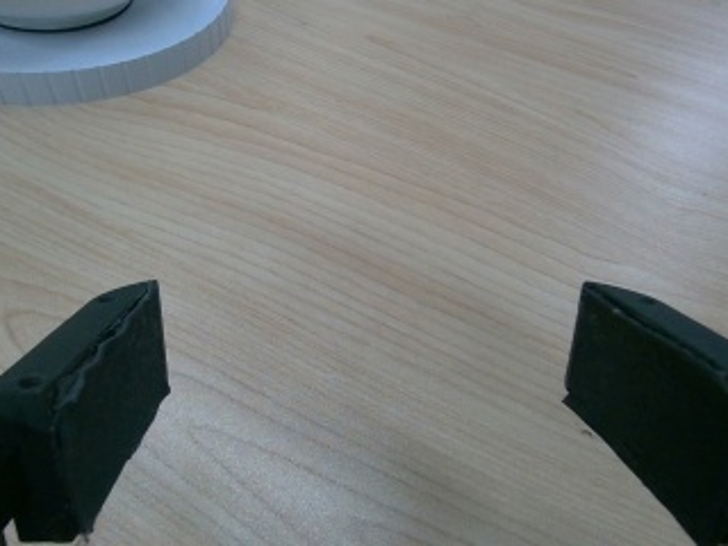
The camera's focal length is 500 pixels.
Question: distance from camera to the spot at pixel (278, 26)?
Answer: It's 264 mm away.

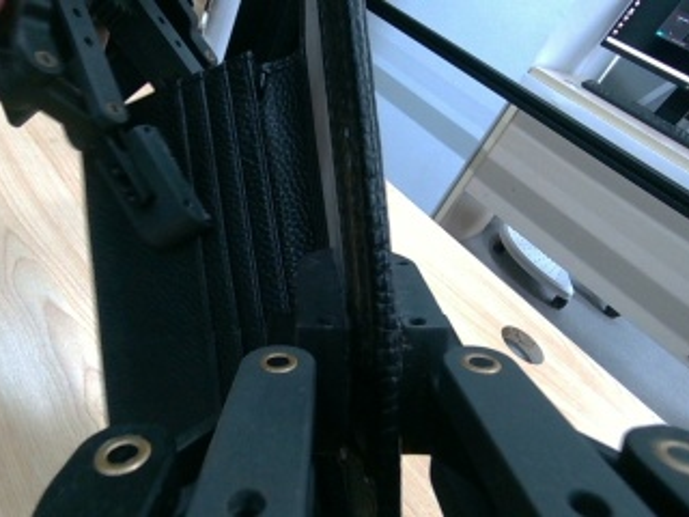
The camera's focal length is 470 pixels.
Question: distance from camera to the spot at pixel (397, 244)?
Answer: It's 536 mm away.

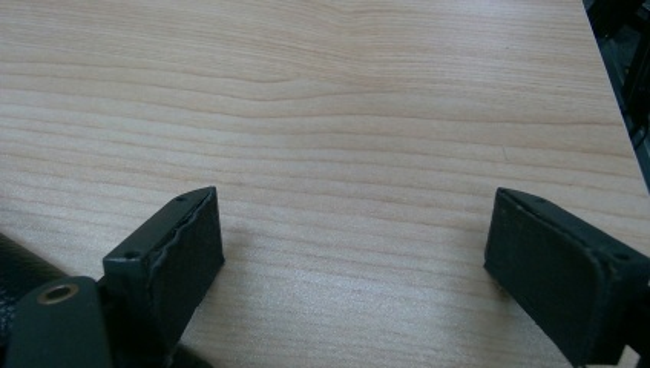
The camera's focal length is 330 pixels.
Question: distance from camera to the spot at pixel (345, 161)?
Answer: It's 116 mm away.

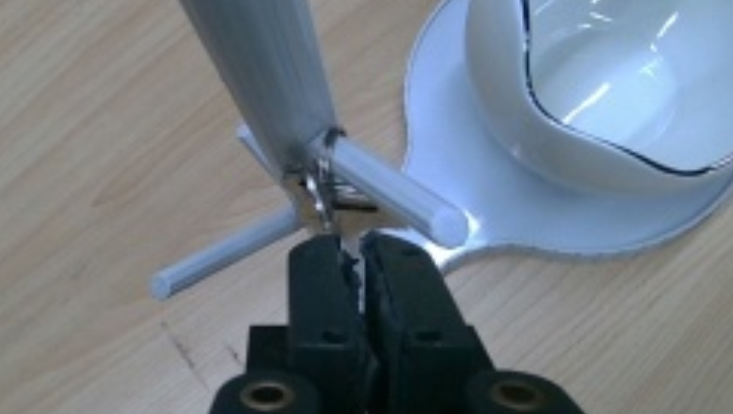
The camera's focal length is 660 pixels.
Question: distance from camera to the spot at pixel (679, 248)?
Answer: It's 332 mm away.

